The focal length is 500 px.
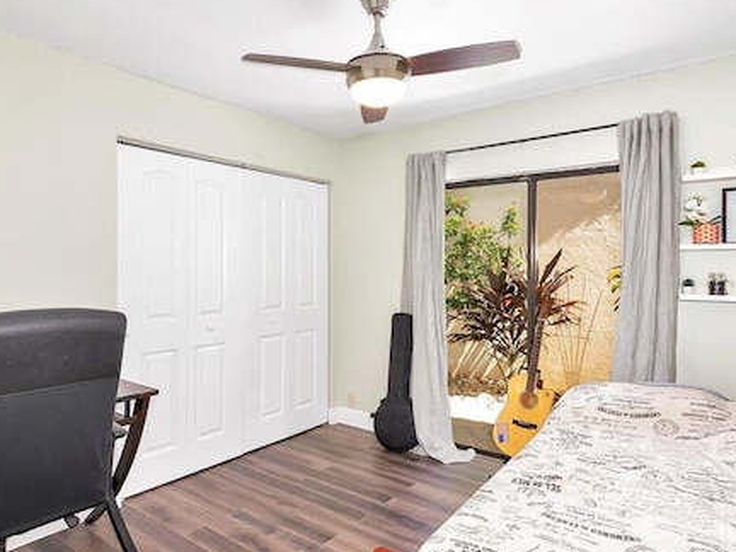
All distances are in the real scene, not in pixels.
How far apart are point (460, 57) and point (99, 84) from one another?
209 centimetres

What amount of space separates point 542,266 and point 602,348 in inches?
26.4

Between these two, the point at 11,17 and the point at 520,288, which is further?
the point at 520,288

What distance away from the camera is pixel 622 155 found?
9.91 ft

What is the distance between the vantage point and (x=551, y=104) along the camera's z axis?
336cm

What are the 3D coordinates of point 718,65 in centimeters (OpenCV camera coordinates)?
(196, -118, 279)

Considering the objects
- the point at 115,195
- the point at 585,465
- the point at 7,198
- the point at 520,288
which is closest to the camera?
the point at 585,465

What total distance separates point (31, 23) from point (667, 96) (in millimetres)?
3434

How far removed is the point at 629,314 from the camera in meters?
2.97

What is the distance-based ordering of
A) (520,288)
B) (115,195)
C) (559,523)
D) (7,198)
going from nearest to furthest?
1. (559,523)
2. (7,198)
3. (115,195)
4. (520,288)

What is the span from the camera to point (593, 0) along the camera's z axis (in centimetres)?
217

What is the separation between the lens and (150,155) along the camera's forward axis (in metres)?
3.09

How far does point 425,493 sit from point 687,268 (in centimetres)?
203

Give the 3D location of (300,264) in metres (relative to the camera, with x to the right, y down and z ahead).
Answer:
(-0.56, -0.10, 4.16)

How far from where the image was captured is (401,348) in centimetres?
389

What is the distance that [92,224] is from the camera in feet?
9.16

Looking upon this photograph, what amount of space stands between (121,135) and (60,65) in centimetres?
46

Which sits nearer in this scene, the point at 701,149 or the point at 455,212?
the point at 701,149

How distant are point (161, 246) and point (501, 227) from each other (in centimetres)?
242

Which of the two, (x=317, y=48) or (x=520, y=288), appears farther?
(x=520, y=288)

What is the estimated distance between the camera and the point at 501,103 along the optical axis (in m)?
3.54

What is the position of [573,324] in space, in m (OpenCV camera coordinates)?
(1.42, 0.33, 3.51)

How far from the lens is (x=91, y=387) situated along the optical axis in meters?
1.82
